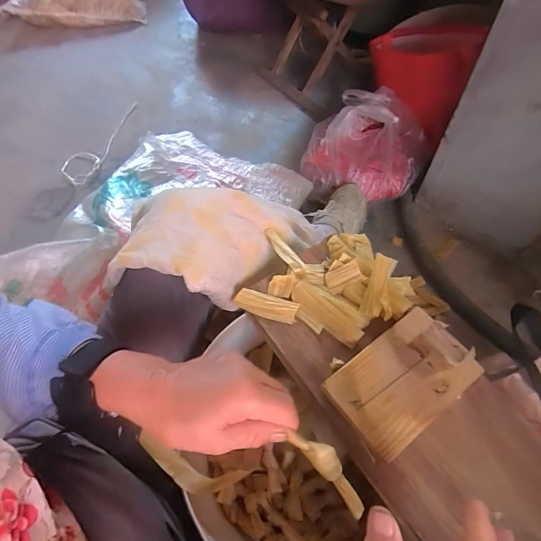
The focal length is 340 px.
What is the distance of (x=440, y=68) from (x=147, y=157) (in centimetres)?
73.8

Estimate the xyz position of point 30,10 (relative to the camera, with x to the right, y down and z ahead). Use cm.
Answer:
(-116.1, -125.7, 165.9)

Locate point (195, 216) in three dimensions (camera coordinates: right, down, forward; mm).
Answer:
(-89, -64, 408)

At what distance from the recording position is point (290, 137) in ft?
3.29

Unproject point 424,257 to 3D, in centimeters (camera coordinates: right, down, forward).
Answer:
(33.4, -2.8, 74.2)

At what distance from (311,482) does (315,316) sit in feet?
0.71

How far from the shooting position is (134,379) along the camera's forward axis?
10.37 inches

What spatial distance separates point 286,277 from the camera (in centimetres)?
41.3

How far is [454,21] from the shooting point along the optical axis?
817mm

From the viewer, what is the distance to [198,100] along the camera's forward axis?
1.18 metres

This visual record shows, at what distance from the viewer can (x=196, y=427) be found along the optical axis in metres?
0.25

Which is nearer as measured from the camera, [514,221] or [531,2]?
[531,2]

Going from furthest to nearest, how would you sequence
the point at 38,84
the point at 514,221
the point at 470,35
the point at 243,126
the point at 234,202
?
the point at 38,84 → the point at 243,126 → the point at 470,35 → the point at 514,221 → the point at 234,202

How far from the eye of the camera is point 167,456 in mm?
339

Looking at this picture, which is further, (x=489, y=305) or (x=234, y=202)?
(x=489, y=305)

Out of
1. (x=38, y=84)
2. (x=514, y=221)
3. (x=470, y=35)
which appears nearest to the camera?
(x=514, y=221)

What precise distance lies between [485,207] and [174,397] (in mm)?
739

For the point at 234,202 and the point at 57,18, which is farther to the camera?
the point at 57,18

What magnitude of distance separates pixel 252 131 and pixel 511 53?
686 mm

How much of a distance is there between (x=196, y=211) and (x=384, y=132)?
2.080ft

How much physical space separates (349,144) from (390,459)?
742mm

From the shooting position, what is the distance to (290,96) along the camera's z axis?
110.2cm

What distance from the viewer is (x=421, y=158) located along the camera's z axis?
82.1cm
